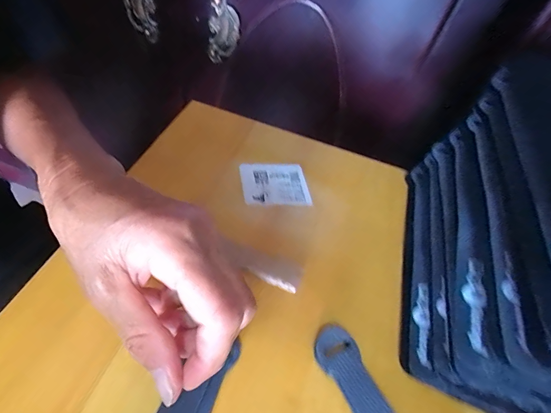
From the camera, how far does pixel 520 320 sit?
0.177m

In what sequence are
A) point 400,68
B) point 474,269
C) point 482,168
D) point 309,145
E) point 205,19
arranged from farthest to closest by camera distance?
point 400,68, point 205,19, point 309,145, point 482,168, point 474,269

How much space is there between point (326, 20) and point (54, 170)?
1.104ft

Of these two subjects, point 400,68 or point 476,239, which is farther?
point 400,68

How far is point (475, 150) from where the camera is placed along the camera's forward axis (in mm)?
264

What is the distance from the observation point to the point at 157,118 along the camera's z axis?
576 mm

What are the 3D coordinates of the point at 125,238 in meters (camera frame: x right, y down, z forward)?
(-0.066, 0.014, 0.147)

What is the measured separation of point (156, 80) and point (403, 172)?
1.298ft

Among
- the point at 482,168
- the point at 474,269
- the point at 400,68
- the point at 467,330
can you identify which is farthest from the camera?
the point at 400,68

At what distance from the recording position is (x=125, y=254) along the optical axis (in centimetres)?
14.9

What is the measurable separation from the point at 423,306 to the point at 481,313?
5.2cm

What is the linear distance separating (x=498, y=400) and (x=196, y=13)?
469mm

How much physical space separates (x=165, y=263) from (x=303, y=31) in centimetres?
37.0

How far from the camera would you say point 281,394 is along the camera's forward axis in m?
0.197

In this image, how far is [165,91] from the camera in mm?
539

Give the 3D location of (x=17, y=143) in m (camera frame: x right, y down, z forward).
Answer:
(-0.190, -0.046, 0.240)

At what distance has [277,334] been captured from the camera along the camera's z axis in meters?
0.225

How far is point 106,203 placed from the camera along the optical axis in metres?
0.157

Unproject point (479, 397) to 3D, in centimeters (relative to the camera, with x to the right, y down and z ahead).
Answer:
(11.1, 10.5, 19.9)

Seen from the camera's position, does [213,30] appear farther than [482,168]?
Yes

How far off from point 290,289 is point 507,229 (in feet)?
0.434

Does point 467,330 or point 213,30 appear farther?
point 213,30

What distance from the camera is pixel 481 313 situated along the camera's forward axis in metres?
0.194
